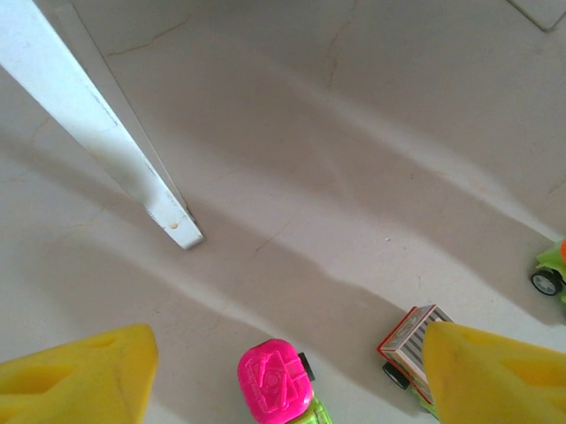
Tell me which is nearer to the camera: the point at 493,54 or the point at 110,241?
the point at 110,241

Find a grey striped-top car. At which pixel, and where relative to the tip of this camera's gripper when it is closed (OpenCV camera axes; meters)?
(412, 343), offset (0.048, 0.015, 0.038)

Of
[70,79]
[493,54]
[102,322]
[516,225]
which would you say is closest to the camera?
[70,79]

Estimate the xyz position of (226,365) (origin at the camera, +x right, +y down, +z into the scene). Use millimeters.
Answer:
(-26, 72, 162)

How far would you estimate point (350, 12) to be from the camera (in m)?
0.245

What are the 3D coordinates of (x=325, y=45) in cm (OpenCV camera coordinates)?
(2.8, -11.2, 23.3)

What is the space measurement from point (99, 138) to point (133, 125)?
129 millimetres

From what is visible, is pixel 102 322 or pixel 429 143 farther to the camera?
pixel 429 143

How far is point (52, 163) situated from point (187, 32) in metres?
0.123

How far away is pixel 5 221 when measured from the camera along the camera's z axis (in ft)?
0.609

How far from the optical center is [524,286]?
0.579ft

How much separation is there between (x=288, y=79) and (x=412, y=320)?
160mm

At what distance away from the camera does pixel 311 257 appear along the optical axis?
181 millimetres

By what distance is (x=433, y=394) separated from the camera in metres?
0.089

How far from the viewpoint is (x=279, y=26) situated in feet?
0.784

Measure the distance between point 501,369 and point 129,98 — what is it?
22.7 cm

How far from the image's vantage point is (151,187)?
0.389ft

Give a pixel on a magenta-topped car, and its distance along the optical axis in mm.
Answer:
(276, 382), 129 mm

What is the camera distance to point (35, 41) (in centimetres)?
6.4
